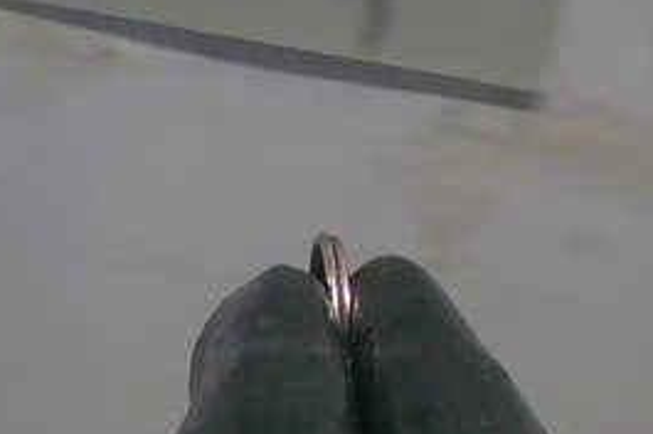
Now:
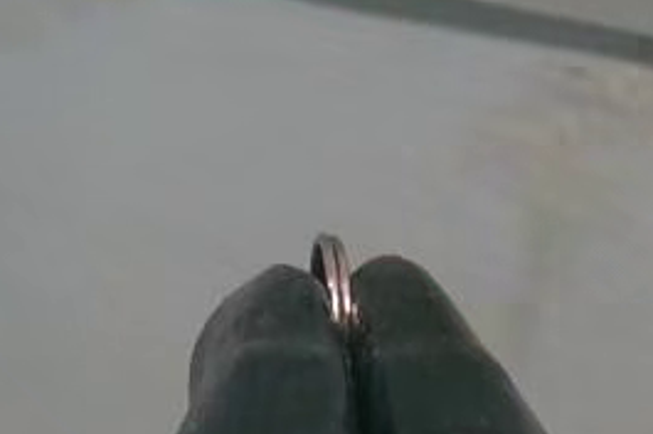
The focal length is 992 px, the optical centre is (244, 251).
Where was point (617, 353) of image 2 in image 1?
[497, 326]
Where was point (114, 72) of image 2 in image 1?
[110, 125]
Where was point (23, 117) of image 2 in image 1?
[36, 163]
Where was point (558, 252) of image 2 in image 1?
[448, 249]
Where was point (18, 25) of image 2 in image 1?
[34, 91]
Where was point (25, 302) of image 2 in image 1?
[35, 313]
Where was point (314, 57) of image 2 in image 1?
[262, 109]
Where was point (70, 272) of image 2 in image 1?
[73, 286]
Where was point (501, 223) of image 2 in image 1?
[406, 229]
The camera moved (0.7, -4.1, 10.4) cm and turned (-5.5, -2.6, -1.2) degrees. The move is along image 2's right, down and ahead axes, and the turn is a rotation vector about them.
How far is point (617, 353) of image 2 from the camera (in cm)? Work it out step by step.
In image 1: (497, 326)
Lens distortion: small
Corrected for the turn = (497, 326) rotated by (5.5, 2.6, 1.2) degrees = (544, 237)
Parallax in y = 237 - 353 = -116 px
Pixels from centre = 237 - 251 = -14 px
Depth = (focal length · move down - pixels from centre · move ahead) / parallax = (992 · (-4.1) - (-14) · 10.4) / (-116) = (-4067.2 - (-145.6)) / (-116) = -3921.6 / (-116) = 33.8 cm
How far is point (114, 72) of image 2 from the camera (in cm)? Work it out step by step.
In image 1: (110, 125)
Lens distortion: small
Corrected for the turn = (110, 125) rotated by (5.5, 2.6, 1.2) degrees = (157, 25)
Parallax in y = 25 - 72 = -47 px
Pixels from centre = 25 - 251 = -226 px
Depth = (focal length · move down - pixels from centre · move ahead) / parallax = (992 · (-4.1) - (-226) · 10.4) / (-47) = (-4067.2 - (-2350.4)) / (-47) = -1716.8 / (-47) = 36.5 cm
